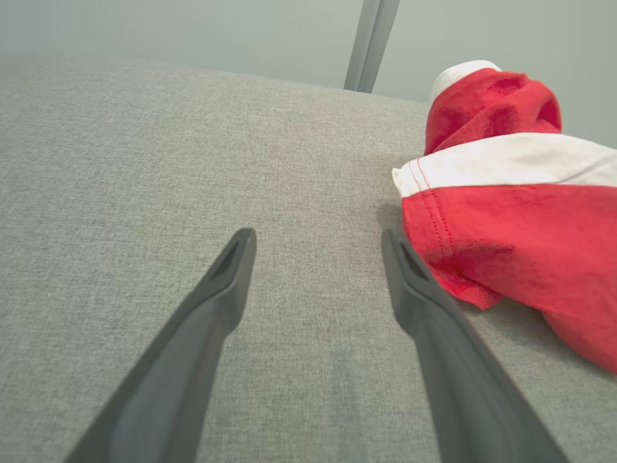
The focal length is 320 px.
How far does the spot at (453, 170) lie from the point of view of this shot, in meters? 0.175
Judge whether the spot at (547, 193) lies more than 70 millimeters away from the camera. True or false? true
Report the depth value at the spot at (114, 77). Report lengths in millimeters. 297
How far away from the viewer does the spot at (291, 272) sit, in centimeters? 17.0
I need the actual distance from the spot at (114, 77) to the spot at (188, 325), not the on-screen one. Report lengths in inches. 12.9
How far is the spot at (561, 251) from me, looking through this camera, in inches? 6.0
